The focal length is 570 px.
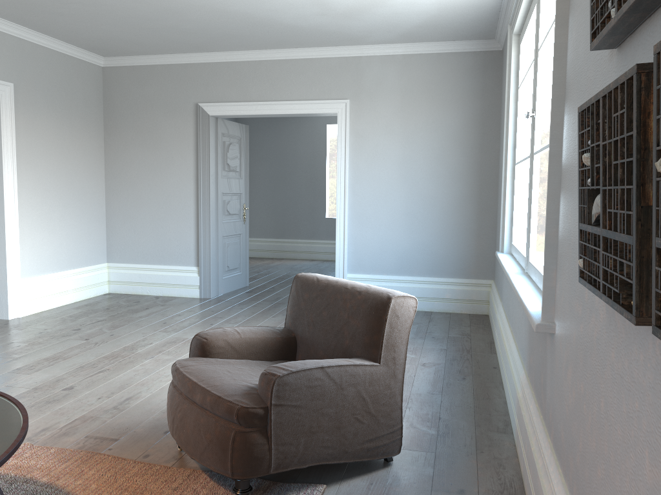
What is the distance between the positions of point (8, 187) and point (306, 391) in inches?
172

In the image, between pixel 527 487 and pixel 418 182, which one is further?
pixel 418 182

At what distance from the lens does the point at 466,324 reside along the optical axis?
5.41 m

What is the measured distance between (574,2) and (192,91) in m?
5.20

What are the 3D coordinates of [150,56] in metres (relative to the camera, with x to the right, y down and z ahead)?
(-2.03, -2.11, 6.43)

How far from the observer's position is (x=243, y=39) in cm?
571

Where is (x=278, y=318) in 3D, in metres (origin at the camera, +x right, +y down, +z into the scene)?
(-0.50, 0.73, 5.56)

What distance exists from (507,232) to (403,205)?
1.71 metres

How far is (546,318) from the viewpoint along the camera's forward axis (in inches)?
81.7

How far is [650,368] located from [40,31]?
239 inches

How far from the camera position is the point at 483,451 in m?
2.75

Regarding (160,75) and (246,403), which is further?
(160,75)

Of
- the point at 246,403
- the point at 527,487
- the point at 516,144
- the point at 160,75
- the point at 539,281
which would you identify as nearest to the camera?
the point at 246,403

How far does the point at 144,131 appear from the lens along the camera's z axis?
6.59m

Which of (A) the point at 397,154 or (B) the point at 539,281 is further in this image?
(A) the point at 397,154

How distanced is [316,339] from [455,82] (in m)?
3.88

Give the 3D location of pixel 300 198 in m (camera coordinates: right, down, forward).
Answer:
(-0.55, -0.83, 10.41)

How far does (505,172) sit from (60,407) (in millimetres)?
3479

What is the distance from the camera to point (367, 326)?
2.52m

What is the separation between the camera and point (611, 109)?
106 cm

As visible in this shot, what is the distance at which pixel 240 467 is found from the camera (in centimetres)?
214

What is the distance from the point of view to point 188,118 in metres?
6.46

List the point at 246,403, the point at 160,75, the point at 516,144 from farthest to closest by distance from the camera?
the point at 160,75, the point at 516,144, the point at 246,403
